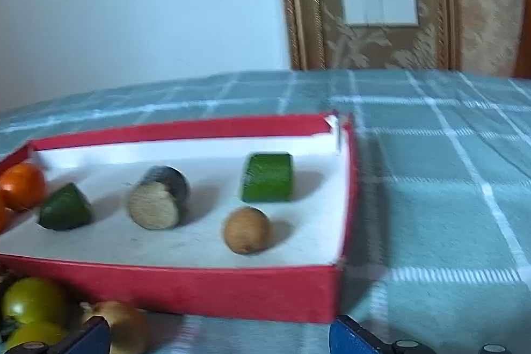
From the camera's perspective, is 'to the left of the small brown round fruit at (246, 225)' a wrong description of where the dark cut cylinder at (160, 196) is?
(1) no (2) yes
1

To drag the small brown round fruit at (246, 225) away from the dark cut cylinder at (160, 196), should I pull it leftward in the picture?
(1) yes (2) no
2

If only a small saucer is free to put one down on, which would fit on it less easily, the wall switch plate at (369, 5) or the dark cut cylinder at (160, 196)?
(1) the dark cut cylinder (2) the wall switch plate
2

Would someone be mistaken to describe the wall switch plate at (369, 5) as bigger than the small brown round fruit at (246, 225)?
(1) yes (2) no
2

